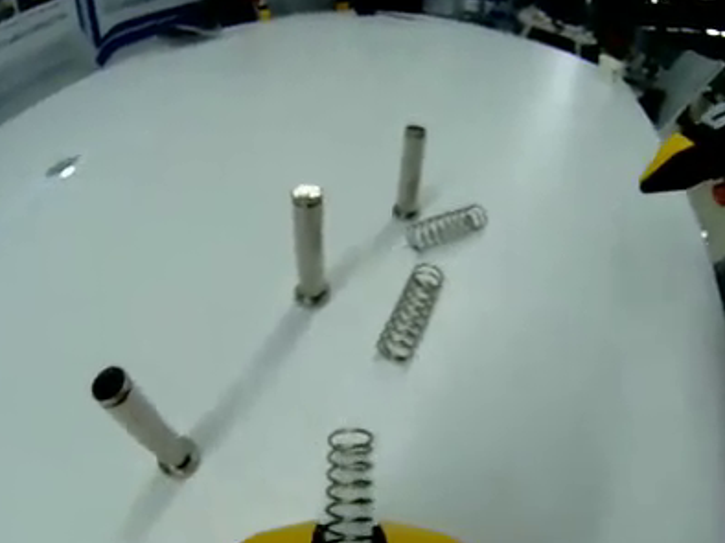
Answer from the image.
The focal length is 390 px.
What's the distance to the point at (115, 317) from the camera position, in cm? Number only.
16.9

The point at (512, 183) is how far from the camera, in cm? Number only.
28.5

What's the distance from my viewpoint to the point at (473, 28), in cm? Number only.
121.1

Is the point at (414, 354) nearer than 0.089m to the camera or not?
no

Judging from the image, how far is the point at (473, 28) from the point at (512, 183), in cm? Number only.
129.2

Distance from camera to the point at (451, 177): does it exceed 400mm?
no

